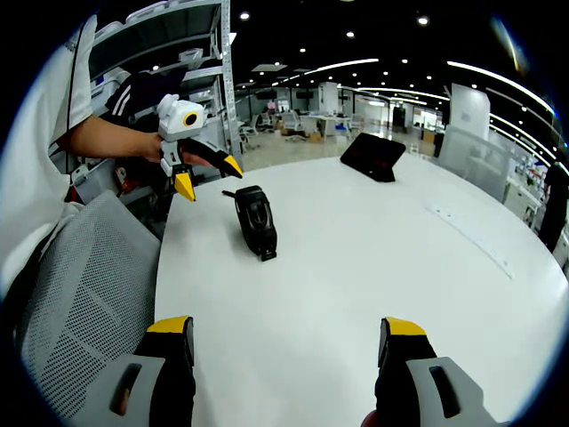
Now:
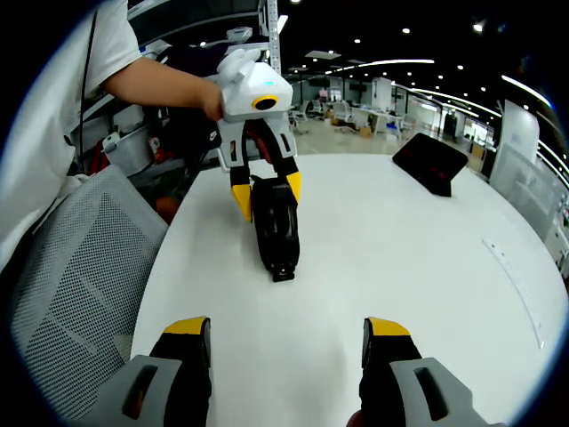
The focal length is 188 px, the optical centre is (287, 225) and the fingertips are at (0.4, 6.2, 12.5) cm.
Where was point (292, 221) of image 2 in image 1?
[268, 214]
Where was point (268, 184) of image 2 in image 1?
[246, 192]
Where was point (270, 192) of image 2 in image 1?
[250, 196]
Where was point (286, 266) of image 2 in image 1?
[269, 248]
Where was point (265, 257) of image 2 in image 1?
[251, 244]
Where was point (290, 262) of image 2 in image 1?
[271, 245]
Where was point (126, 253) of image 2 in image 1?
[129, 269]
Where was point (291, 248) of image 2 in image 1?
[270, 234]
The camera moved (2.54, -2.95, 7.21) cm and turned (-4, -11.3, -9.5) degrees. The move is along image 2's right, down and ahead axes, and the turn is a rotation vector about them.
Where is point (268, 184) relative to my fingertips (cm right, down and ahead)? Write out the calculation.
Same point in image 1: (246, 192)
Lens distortion: small
Corrected for the turn = (246, 192) rotated by (4, 11.3, 9.5) degrees = (290, 176)
Disparity in x = 290 - 268 = 22 px
Pixels from centre = 290 - 287 = 3 px
Depth = (focal length * move right - pixels from centre * move ahead) / disparity = (188 * 2.54 - 3 * 7.21) / 22 = (477.52 - 21.63) / 22 = 455.89 / 22 = 20.7 cm
Right of the camera = (x - centre x) * depth / focal length = (268 - 287) * 20.7 / 188 = -2.1 cm
Down from the camera = (y - centre y) * depth / focal length = (184 - 225) * 20.7 / 188 = -4.5 cm
From the fingertips = (right, down, depth) - fingertips = (-2.1, -4.5, 20.7) - (0.4, 6.2, 12.5) = (-2.5, -10.7, 8.2) cm
If I closed now, would that point be between the fingertips? no
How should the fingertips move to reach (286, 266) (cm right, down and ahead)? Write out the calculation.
Same point in image 1: (269, 248)
Lens distortion: small
Corrected for the turn = (269, 248) rotated by (4, 11.3, 9.5) degrees = (304, 235)
Disparity in y = 235 - 266 = -31 px
Pixels from centre = 235 - 225 = 10 px
Depth = (focal length * move down - pixels from centre * move ahead) / disparity = (188 * (-2.95) - 10 * 7.21) / (-31) = (-554.6 - 72.1) / (-31) = -626.7 / (-31) = 20.2 cm
Right of the camera = (x - centre x) * depth / focal length = (286 - 287) * 20.2 / 188 = -0.1 cm
Down from the camera = (y - centre y) * depth / focal length = (266 - 225) * 20.2 / 188 = 4.4 cm
From the fingertips = (right, down, depth) - fingertips = (-0.1, 4.4, 20.2) - (0.4, 6.2, 12.5) = (-0.5, -1.8, 7.7) cm
If I closed now, would that point be between the fingertips? no
